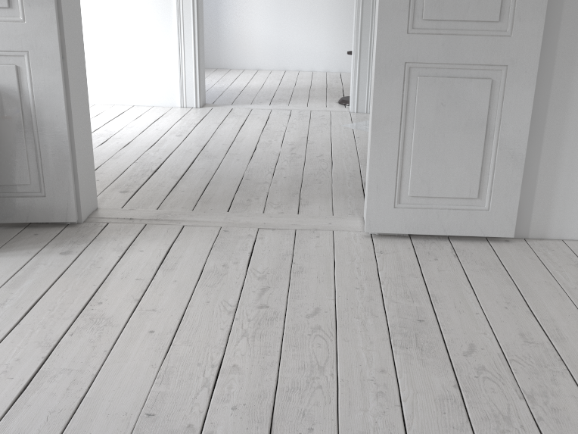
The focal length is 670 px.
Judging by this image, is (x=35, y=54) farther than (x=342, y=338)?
Yes

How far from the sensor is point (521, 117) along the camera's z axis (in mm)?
2790

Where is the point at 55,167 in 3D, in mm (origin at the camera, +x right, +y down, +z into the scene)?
(-1022, -215, 2974)

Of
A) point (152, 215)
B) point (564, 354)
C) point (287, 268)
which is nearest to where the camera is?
point (564, 354)

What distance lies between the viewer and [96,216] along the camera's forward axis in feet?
10.5

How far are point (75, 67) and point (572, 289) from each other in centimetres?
227

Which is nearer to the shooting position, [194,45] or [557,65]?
[557,65]

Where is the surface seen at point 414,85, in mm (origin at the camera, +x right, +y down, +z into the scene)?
(520, -542, 2779)

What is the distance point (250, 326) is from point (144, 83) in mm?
4189

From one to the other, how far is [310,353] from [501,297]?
2.72ft

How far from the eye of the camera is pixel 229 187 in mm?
3701

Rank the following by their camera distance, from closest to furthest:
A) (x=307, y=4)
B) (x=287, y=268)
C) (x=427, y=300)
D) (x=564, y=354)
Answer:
(x=564, y=354)
(x=427, y=300)
(x=287, y=268)
(x=307, y=4)

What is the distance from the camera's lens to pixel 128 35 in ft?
19.1

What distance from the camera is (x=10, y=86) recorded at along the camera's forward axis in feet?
9.33

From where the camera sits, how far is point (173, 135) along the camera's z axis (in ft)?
16.0

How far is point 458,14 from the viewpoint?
2.67 metres

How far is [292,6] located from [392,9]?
5918mm

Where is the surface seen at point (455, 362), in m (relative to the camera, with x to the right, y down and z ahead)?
(0.51, 0.44, 2.02)

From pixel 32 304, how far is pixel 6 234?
752 mm

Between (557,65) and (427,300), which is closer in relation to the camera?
(427,300)

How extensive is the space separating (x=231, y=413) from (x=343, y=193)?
2.03m

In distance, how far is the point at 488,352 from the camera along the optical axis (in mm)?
2072

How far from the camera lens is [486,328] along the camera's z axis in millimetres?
2222
